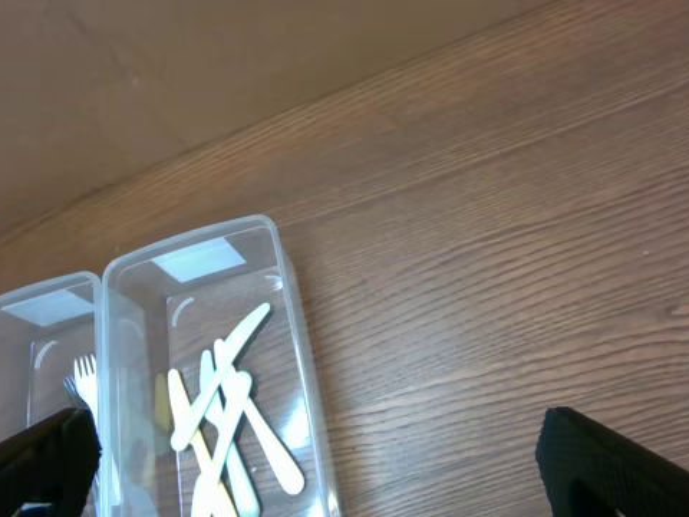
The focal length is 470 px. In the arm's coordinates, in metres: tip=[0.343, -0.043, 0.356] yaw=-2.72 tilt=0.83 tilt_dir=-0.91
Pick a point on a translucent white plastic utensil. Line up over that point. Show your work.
Translucent white plastic utensil: pixel (289, 474)
Spot straight below the gripper: (412, 434)
Error right in the image ≈ -0.115 m
Error up in the image ≈ -0.036 m
Image right, in the arm's axes = (cos(yaw), sin(yaw)) = (cos(-2.72), sin(-2.72)) = (-0.912, -0.409)
Image up, in the arm's axes = (-sin(yaw), cos(yaw)) = (0.409, -0.912)
Move = error right × image right + error up × image up = -0.115 × (-0.912, -0.409) + (-0.036) × (0.409, -0.912) = (0.090, 0.080) m
New position = tip + move = (0.343, -0.043) + (0.090, 0.080) = (0.433, 0.037) m
Length of the move = √(0.090² + 0.080²) = 0.120 m
Lined up already (within 0.02 m)? 0.120 ≥ 0.02, so no
